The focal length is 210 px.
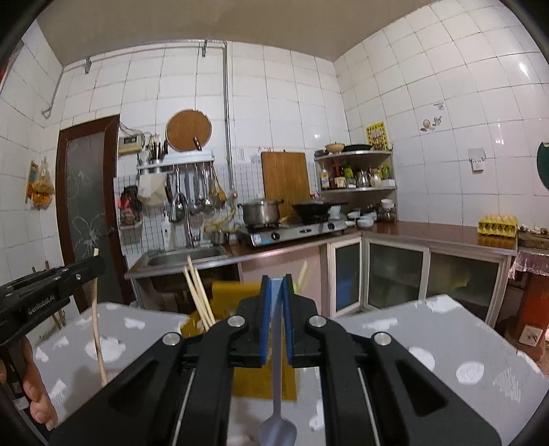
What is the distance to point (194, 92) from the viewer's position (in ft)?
4.69

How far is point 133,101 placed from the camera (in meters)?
1.22

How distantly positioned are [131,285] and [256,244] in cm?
111.5

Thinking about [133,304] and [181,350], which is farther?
[133,304]

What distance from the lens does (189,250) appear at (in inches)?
52.51

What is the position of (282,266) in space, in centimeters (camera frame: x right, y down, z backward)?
(4.1, 24.9, -125.3)

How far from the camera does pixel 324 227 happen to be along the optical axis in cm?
139.3

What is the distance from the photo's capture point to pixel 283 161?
5.828 feet

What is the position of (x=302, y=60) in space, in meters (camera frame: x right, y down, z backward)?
(0.304, -1.853, -1.829)

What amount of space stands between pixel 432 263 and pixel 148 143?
2.06 meters

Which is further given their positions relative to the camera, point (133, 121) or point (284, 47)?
point (284, 47)

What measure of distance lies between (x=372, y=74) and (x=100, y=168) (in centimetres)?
262.4

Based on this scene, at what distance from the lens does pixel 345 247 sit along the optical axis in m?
1.39

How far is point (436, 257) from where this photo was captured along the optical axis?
0.92m

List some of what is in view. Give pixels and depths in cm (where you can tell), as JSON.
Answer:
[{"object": "metal spoon", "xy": [277, 405]}, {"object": "corner shelf", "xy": [357, 171], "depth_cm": 188.2}, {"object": "egg tray", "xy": [498, 224]}]

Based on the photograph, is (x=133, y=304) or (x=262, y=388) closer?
(x=262, y=388)

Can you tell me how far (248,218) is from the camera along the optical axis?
53.65 inches

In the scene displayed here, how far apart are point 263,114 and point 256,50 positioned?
814 mm
